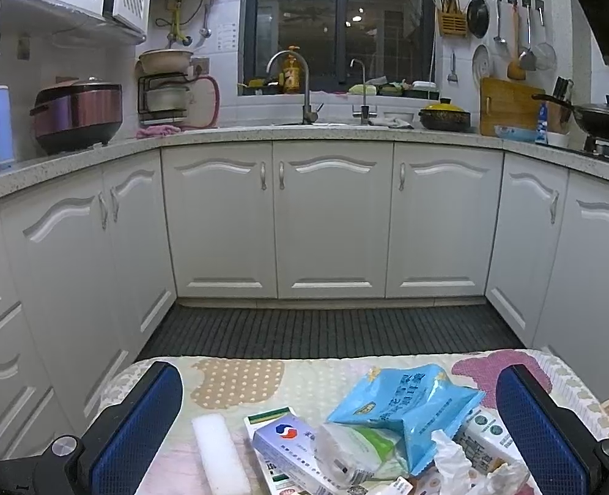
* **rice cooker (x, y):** x=78, y=113
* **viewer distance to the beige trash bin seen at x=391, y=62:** Not in the image
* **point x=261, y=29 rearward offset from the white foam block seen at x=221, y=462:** 1.60 metres
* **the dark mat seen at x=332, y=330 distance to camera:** 1.43 metres
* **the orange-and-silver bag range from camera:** Not in the image
